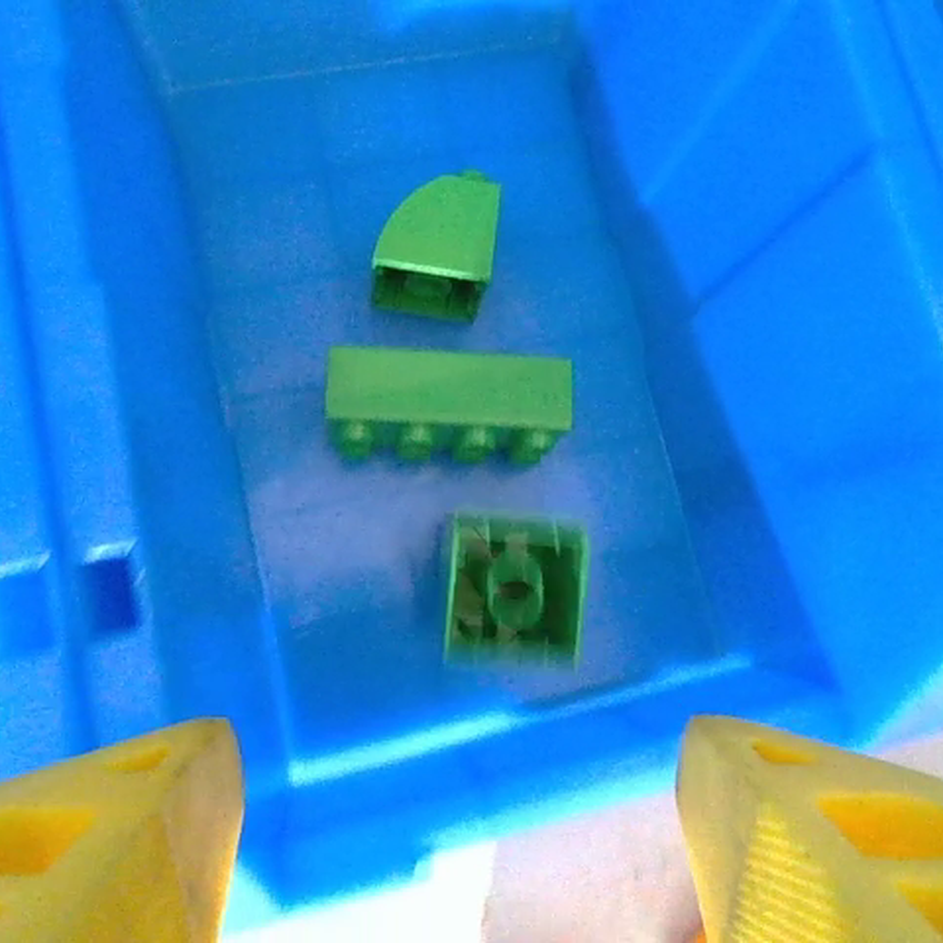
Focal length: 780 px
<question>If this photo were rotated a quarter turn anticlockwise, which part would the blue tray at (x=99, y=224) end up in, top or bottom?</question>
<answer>bottom</answer>
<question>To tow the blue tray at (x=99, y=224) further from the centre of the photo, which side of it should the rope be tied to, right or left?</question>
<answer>left</answer>
